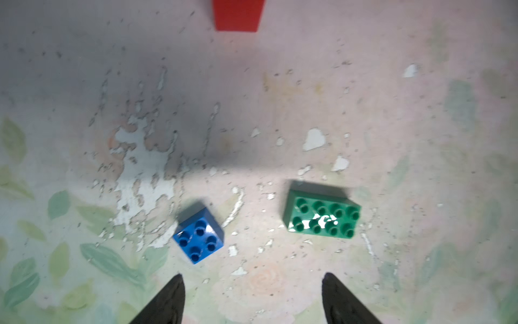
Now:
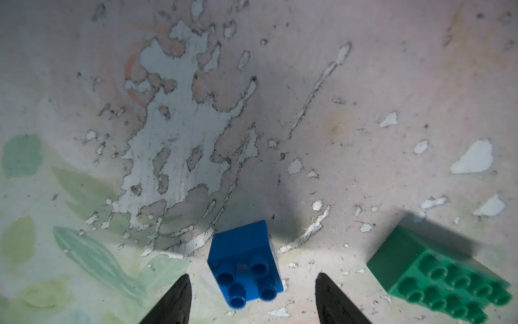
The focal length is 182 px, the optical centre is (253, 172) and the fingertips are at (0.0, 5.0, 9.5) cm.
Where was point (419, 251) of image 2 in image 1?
[296, 199]
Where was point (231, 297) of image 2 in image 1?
[190, 255]
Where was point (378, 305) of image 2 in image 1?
[304, 248]
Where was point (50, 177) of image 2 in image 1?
[75, 212]
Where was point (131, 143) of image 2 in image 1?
[118, 181]
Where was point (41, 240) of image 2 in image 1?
[73, 256]
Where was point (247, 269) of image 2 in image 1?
[194, 233]
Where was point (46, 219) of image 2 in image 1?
[75, 240]
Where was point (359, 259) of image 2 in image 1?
[276, 218]
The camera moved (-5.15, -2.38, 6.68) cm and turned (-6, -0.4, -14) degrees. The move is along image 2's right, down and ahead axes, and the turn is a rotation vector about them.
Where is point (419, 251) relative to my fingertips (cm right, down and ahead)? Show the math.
Same point in image 1: (296, 199)
Lens distortion: small
Corrected for the turn = (296, 199) rotated by (6, 0.4, 14) degrees = (291, 190)
Shift in x = 291 - 419 = -128 px
Pixels from centre = 291 - 253 = 38 px
Depth = (focal length * move right - pixels from centre * move ahead) / shift = (182 * (-5.15) - 38 * 6.68) / (-128) = (-937.3 - 253.84) / (-128) = -1191.14 / (-128) = 9.3 cm
Right of the camera: about 8.6 cm
Down from the camera: about 3.7 cm
Offset = (right, down, depth) - fingertips = (8.6, 3.7, 9.3) - (0.0, 5.0, 9.5) = (8.6, -1.3, -0.2) cm
Between the fingers? no
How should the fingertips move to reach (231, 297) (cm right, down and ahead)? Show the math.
Same point in image 1: (190, 255)
Lens distortion: small
Corrected for the turn = (190, 255) rotated by (6, 0.4, 14) degrees = (178, 216)
Shift in y = 216 - 297 = -81 px
Pixels from centre = 216 - 172 = 44 px
Depth = (focal length * move down - pixels from centre * move ahead) / shift = (182 * (-2.38) - 44 * 6.68) / (-81) = (-433.16 - 293.92) / (-81) = -727.08 / (-81) = 9.0 cm
Right of the camera: about -1.1 cm
Down from the camera: about 5.7 cm
Offset = (right, down, depth) - fingertips = (-1.1, 5.7, 9.0) - (0.0, 5.0, 9.5) = (-1.1, 0.7, -0.5) cm
Between the fingers? yes
